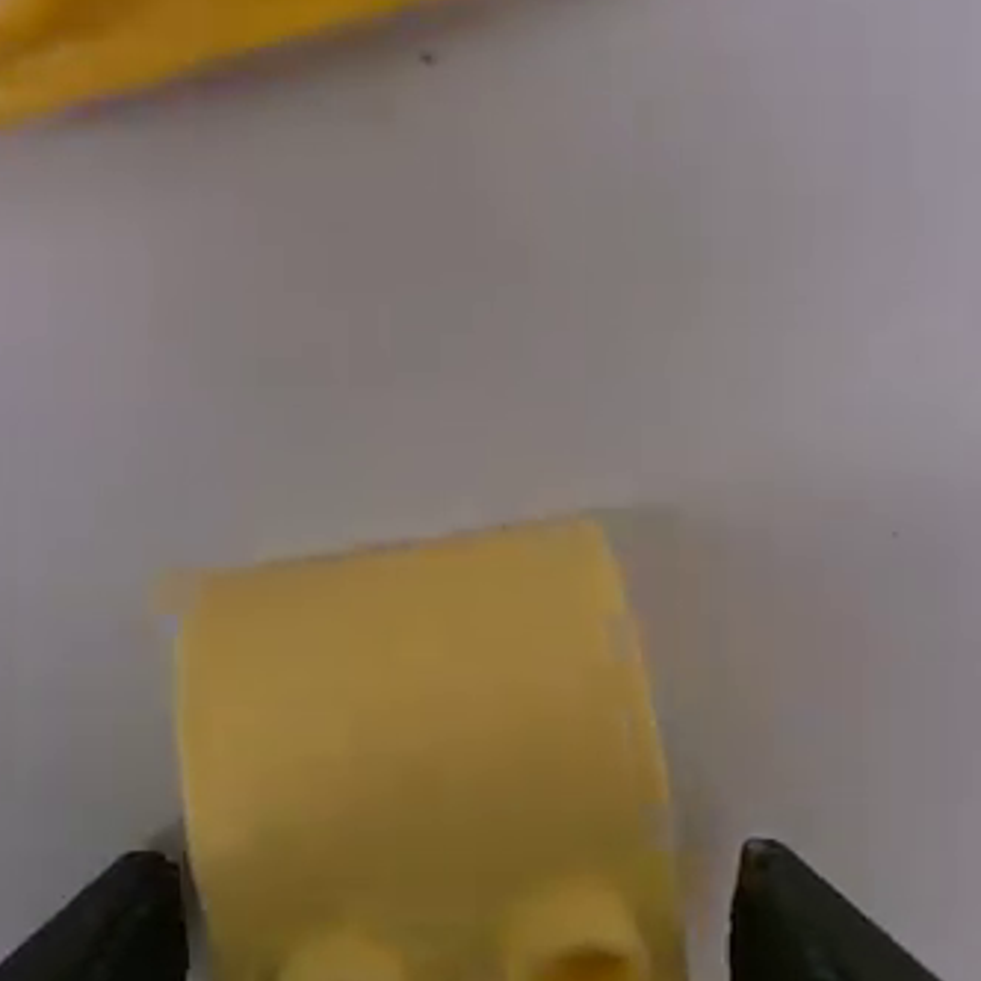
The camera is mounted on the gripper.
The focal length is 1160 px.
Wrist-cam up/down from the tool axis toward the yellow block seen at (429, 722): up
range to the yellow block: 7.8 cm
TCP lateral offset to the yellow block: left by 0.2 cm
